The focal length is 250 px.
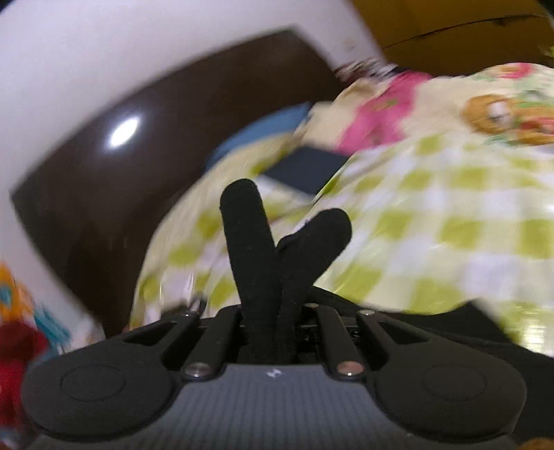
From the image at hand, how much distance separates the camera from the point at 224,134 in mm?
864

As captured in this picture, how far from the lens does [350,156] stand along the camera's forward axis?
0.66m

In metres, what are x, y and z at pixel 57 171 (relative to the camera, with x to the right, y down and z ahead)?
(-0.676, -0.189, 0.586)

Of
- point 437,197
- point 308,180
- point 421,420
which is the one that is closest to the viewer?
point 421,420

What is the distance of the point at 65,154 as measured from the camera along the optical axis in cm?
60.0

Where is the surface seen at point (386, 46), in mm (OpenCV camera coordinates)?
(961, -1556, 1604)

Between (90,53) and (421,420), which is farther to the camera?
(90,53)

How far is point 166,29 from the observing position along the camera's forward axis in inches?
30.54

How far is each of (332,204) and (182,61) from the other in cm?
87.6

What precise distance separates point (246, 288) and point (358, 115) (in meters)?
0.80

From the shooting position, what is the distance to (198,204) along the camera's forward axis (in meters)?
0.57

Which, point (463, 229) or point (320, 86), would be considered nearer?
point (463, 229)

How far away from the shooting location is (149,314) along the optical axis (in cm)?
50.3

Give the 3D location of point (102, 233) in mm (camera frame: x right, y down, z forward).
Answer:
(-510, 5, 657)

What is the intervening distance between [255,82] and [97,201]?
0.76 meters

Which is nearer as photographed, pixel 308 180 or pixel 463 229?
pixel 463 229

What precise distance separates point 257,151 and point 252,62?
0.61 metres

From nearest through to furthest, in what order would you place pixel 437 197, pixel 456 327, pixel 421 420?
pixel 421 420, pixel 456 327, pixel 437 197

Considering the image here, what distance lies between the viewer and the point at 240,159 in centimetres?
62.4

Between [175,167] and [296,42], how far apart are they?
93.6 cm

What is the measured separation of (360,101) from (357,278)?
0.82m

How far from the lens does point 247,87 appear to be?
3.026ft

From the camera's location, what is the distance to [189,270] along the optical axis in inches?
21.95
